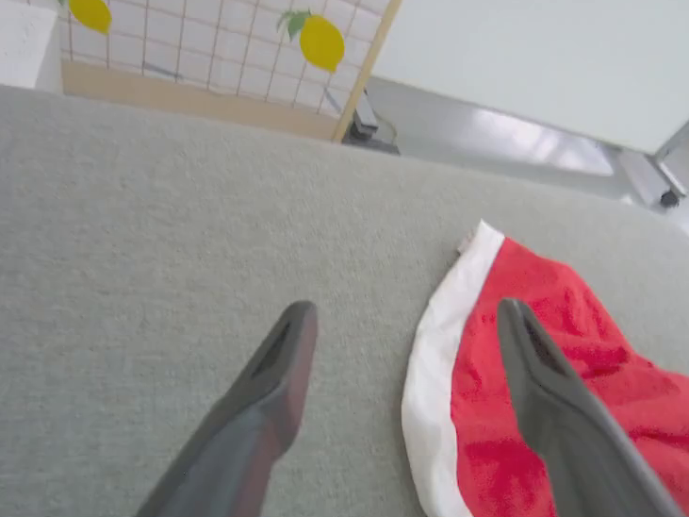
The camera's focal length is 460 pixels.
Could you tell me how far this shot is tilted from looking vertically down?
46 deg.

